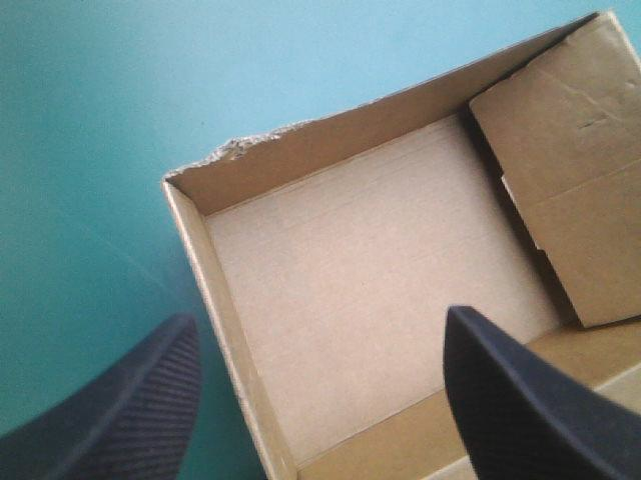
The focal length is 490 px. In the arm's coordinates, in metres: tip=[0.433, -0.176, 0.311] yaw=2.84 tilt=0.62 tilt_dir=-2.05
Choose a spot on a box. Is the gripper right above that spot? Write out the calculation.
Box: at (335, 232)
Spot straight below the gripper: (281, 344)
Gap right in the image ≈ 0.040 m
Gap up in the image ≈ 0.077 m
Image right, in the arm's axes = (cos(yaw), sin(yaw)) = (cos(2.84), sin(2.84)) = (-0.955, 0.297)
Image up, in the arm's axes = (-sin(yaw), cos(yaw)) = (-0.297, -0.955)
Move = gap right × image right + gap up × image up = 0.040 × (-0.955, 0.297) + 0.077 × (-0.297, -0.955) = (-0.061, -0.062) m
Target = tip + move = (0.433, -0.176) + (-0.061, -0.062) = (0.372, -0.238) m
Length of the move = √((-0.061)² + (-0.062)²) = 0.087 m
Lined up (within 0.02 m)? 0.087 ≥ 0.02, so no
